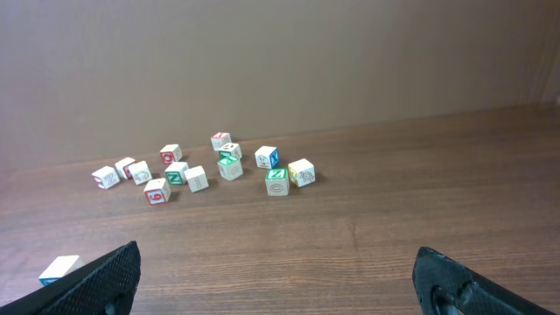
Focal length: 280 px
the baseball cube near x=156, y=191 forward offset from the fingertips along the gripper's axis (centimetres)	31.6
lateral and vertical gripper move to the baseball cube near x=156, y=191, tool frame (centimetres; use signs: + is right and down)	(-19.6, 16.7)
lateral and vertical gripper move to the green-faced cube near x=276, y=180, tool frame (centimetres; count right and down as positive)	(-0.2, 13.7)
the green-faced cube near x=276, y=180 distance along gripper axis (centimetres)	29.9
